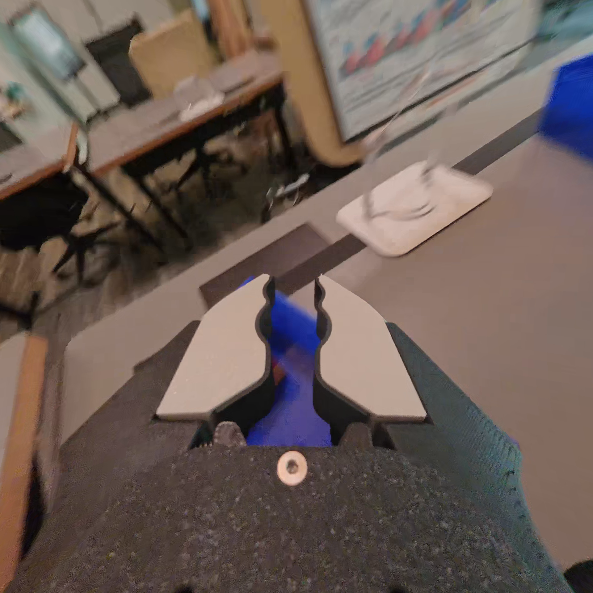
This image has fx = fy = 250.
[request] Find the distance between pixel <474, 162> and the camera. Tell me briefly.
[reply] 0.477m.
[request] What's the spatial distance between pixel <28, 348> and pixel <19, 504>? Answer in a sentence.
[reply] The distance is about 0.230m.
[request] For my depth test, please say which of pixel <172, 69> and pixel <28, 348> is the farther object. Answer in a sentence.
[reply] The farther one is pixel <172, 69>.
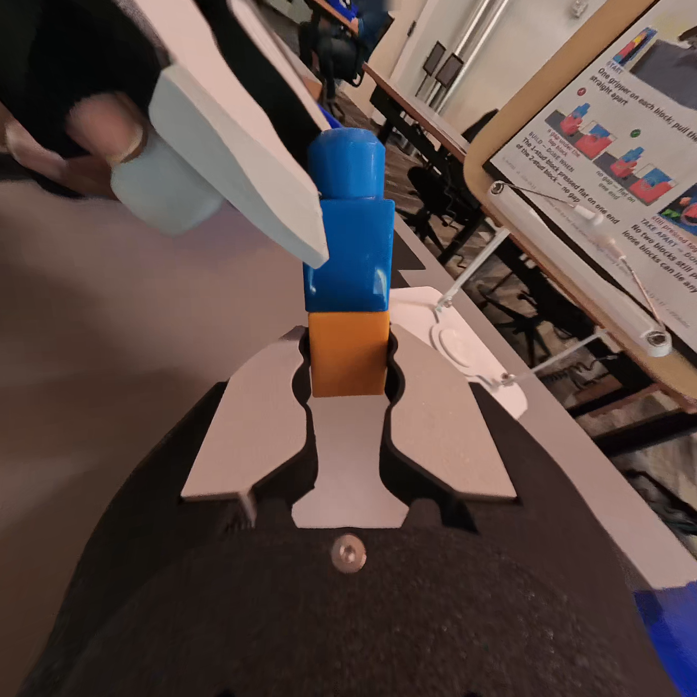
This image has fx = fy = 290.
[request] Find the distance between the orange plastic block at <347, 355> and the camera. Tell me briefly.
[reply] 0.116m.
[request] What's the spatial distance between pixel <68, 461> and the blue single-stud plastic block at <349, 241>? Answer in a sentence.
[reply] The distance is about 0.179m.
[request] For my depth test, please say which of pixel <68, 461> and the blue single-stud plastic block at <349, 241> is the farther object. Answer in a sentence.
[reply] The farther one is pixel <68, 461>.
